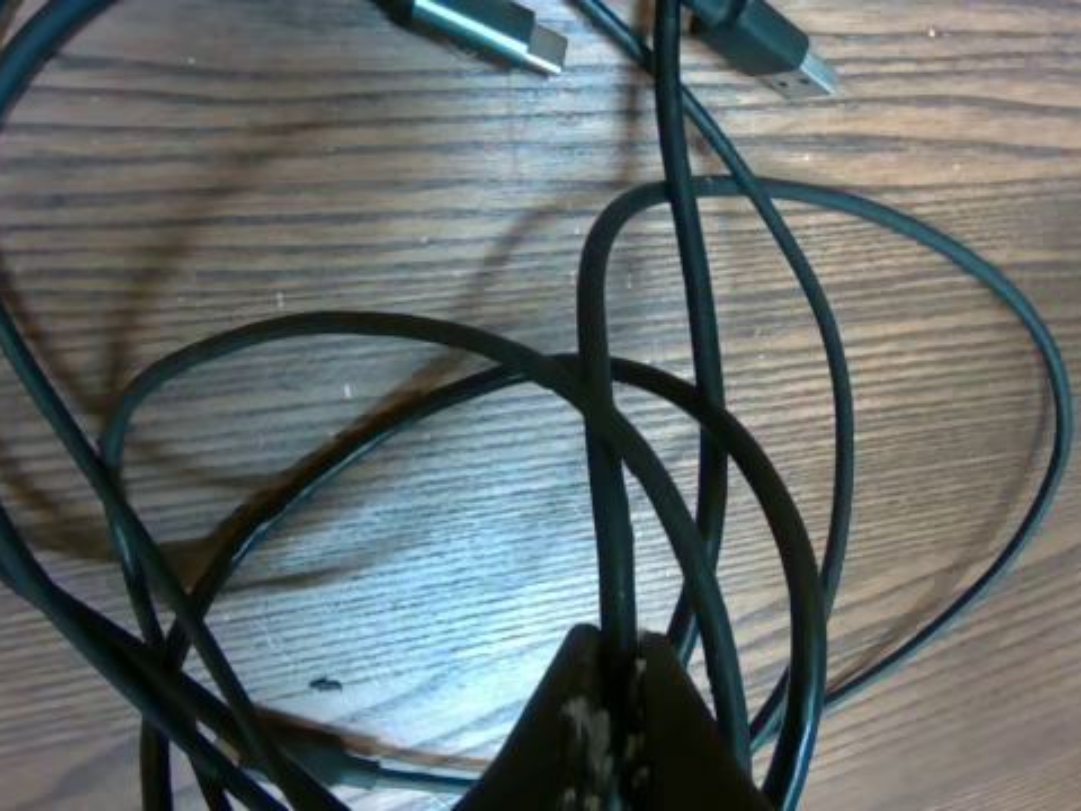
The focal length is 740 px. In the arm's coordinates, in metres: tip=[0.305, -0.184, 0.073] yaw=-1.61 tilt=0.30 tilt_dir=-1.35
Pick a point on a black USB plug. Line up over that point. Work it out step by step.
Black USB plug: at (746, 37)
Spot straight below the gripper: (522, 423)
Gap right in the image ≈ 0.042 m
Gap up in the image ≈ 0.080 m
Image right, in the arm's axes = (cos(yaw), sin(yaw)) = (cos(-1.61), sin(-1.61)) = (-0.039, -0.999)
Image up, in the arm's axes = (-sin(yaw), cos(yaw)) = (0.999, -0.039)
Move = gap right × image right + gap up × image up = 0.042 × (-0.039, -0.999) + 0.080 × (0.999, -0.039) = (0.078, -0.045) m
Target = tip + move = (0.305, -0.184) + (0.078, -0.045) = (0.383, -0.229) m
Length of the move = √(0.078² + (-0.045)²) = 0.090 m
Already lined up (within 0.02 m)? 0.090 ≥ 0.02, so no
